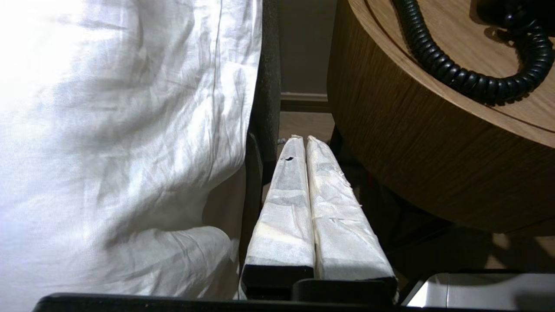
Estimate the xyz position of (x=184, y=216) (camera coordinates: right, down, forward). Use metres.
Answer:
(-0.073, 0.042, 0.213)

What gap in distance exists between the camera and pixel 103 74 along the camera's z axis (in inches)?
6.19

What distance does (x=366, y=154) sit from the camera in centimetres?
34.3

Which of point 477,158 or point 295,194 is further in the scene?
point 477,158

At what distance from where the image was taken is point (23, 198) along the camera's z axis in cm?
13.3

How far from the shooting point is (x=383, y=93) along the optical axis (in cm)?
25.4

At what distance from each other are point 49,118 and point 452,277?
0.62 meters

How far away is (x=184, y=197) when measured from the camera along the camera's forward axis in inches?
7.89

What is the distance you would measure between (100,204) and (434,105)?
0.23 m

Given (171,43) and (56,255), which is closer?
(56,255)

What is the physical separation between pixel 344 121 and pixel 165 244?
25.7 cm

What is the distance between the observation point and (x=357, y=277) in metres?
0.07

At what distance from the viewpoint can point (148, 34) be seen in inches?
7.09

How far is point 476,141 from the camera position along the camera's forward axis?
0.21m

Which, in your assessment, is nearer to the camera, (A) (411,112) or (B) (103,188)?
(B) (103,188)

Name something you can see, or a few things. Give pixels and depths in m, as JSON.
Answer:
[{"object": "bed linen", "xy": [122, 130], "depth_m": 0.163}]

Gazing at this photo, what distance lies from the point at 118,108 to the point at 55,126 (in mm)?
32

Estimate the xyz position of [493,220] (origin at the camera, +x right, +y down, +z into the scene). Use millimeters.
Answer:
(219, 62, 290)
